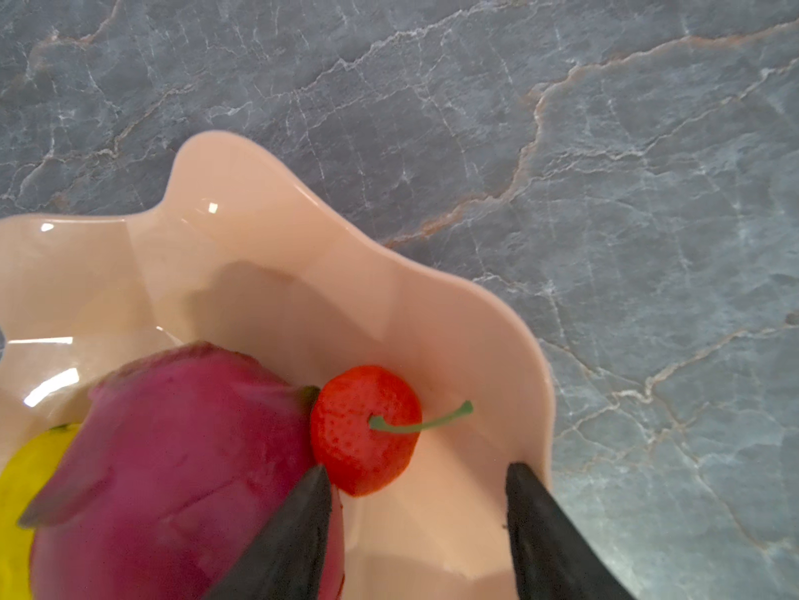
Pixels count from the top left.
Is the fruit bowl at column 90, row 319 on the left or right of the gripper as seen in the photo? left
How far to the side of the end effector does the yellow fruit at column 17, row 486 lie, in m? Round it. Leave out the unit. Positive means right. -0.14
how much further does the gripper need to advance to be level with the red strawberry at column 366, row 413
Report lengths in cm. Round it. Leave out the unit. 2
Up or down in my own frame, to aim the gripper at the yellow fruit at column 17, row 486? down
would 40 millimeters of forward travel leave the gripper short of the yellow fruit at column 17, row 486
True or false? false
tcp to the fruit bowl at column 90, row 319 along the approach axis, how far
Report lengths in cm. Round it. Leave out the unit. 6
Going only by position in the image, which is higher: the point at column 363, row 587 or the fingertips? the fingertips
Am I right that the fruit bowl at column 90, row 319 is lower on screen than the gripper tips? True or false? false
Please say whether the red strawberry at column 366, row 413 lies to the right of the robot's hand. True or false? false
